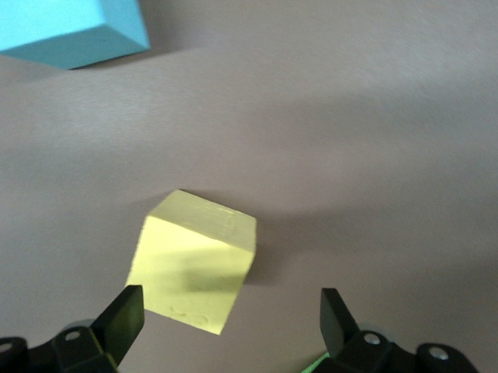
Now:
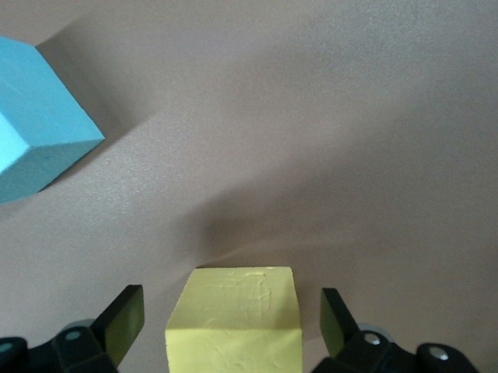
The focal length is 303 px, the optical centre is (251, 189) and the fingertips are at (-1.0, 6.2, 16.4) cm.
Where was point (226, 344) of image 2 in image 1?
[191, 244]
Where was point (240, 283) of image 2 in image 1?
[213, 212]
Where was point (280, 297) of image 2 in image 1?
[242, 231]
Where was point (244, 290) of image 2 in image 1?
[215, 217]
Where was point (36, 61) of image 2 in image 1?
out of view
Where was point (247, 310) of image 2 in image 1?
[215, 229]
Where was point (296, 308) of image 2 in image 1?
[252, 242]
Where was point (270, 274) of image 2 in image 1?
[238, 216]
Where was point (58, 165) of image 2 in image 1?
[103, 52]
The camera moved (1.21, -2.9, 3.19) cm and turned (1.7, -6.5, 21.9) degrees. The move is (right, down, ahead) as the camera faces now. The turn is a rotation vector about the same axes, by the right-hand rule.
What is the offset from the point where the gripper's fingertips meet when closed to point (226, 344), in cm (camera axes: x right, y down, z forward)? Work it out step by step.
Same point in image 1: (191, 244)
Lens distortion: small
Without the rotation = (191, 244) rotated by (-1.7, 6.5, -21.9) degrees = (251, 264)
Shift in y = 264 - 344 = -80 px
Pixels from centre = 264 - 189 = 75 px
Depth = (focal length · move down - pixels from centre · move ahead) / shift = (303 · (-2.9) - 75 · 3.19) / (-80) = (-878.7 - 239.25) / (-80) = -1117.95 / (-80) = 14.0 cm
Right of the camera = (x - centre x) · depth / focal length = (226 - 251) · 14.0 / 303 = -1.2 cm
Down from the camera = (y - centre y) · depth / focal length = (344 - 189) · 14.0 / 303 = 7.2 cm
From the fingertips = (right, down, depth) - fingertips = (-1.2, 7.2, 14.0) - (-1.0, 6.2, 16.4) = (-0.2, 1.0, -2.4) cm
Between the fingers? maybe
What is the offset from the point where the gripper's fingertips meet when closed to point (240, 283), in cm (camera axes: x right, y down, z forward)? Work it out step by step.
Same point in image 1: (213, 212)
Lens distortion: small
Without the rotation = (213, 212) rotated by (-1.7, 6.5, -21.9) degrees = (260, 227)
Shift in y = 227 - 283 = -56 px
Pixels from centre = 227 - 189 = 38 px
Depth = (focal length · move down - pixels from centre · move ahead) / shift = (303 · (-2.9) - 38 · 3.19) / (-56) = (-878.7 - 121.22) / (-56) = -999.92 / (-56) = 17.9 cm
Right of the camera = (x - centre x) · depth / focal length = (240 - 251) · 17.9 / 303 = -0.6 cm
Down from the camera = (y - centre y) · depth / focal length = (283 - 189) · 17.9 / 303 = 5.6 cm
From the fingertips = (right, down, depth) - fingertips = (-0.6, 5.6, 17.9) - (-1.0, 6.2, 16.4) = (0.4, -0.6, 1.5) cm
Between the fingers? no
